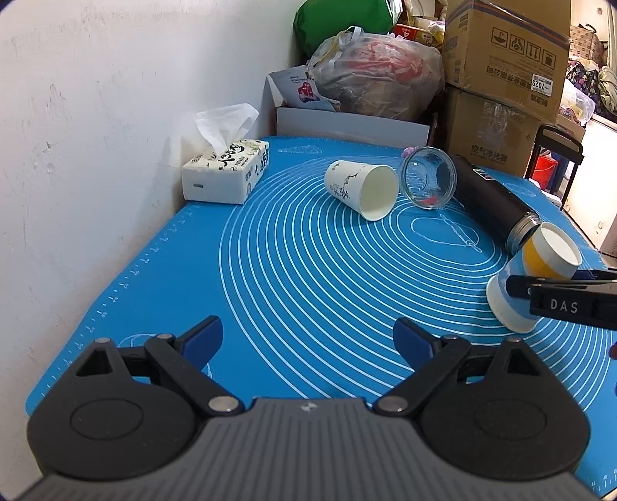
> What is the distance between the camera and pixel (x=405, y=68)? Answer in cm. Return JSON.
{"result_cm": 57.1}
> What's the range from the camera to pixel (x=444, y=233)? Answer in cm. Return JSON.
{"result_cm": 33.8}
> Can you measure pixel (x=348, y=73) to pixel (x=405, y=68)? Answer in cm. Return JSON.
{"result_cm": 14.3}
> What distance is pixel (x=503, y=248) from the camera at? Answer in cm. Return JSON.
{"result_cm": 31.6}
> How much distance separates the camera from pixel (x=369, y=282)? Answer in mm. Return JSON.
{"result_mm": 263}
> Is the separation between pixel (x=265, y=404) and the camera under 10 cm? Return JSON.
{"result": true}
